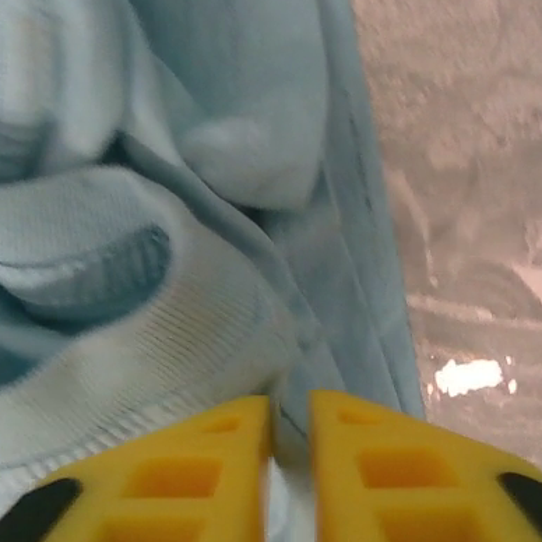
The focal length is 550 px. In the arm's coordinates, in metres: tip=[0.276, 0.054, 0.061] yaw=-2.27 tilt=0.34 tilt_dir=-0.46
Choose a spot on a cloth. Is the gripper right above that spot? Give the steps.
Cloth: at (105, 70)
Going straight down, the gripper lands at: (298, 357)
Error right in the image ≈ -0.032 m
Error up in the image ≈ 0.060 m
Image right, in the arm's axes = (cos(yaw), sin(yaw)) = (cos(-2.27), sin(-2.27)) = (-0.644, -0.765)
Image up, in the arm's axes = (-sin(yaw), cos(yaw)) = (0.765, -0.644)
Move = error right * image right + error up * image up = -0.032 * (-0.644, -0.765) + 0.060 * (0.765, -0.644) = (0.067, -0.014) m
Goal = tip + move = (0.276, 0.054) + (0.067, -0.014) = (0.343, 0.040) m
Length of the move = sqrt(0.067^2 + (-0.014)^2) = 0.068 m
Lined up (within 0.02 m)? 0.068 >= 0.02, so no
